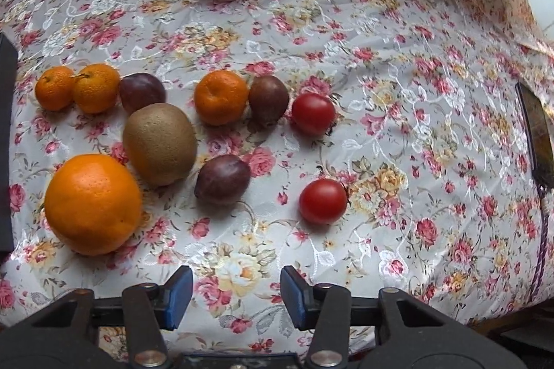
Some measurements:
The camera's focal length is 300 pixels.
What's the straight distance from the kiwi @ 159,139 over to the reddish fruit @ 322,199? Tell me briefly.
I'd say 0.115 m.
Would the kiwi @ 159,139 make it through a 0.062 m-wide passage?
Yep
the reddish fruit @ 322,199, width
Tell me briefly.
Best guess: 0.034 m.
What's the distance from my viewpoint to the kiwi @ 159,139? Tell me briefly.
The kiwi @ 159,139 sits about 0.182 m away.
